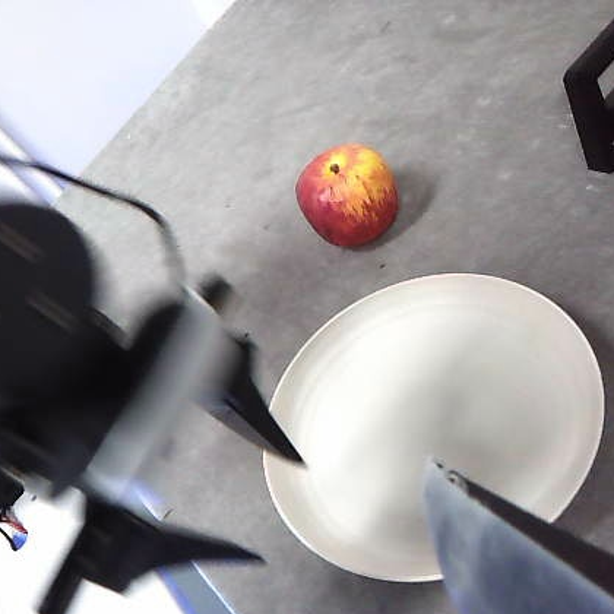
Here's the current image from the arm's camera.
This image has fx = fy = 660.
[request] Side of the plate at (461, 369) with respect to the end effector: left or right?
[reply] right
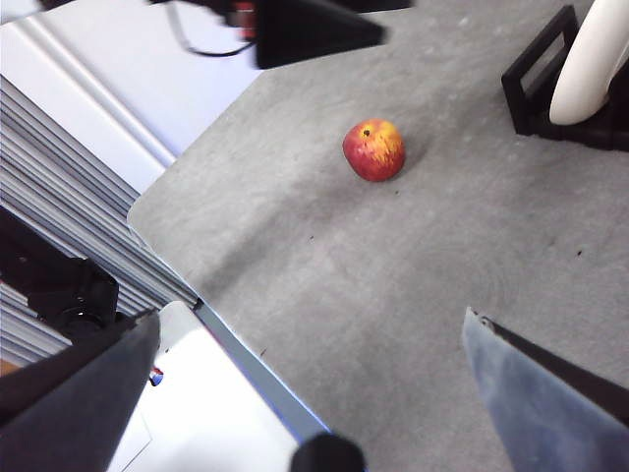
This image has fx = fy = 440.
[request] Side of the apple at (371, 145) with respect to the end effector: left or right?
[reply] right
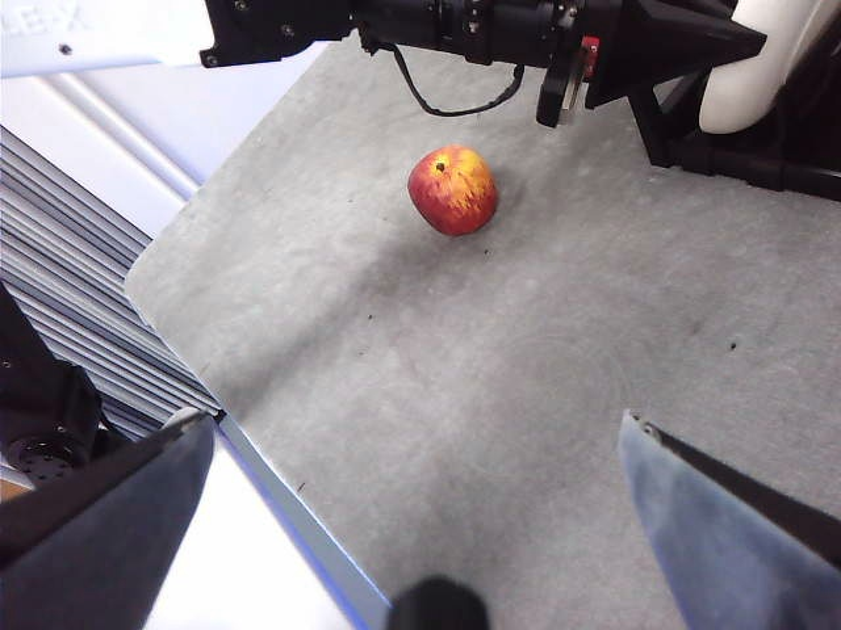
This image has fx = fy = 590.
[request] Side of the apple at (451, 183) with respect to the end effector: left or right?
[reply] right
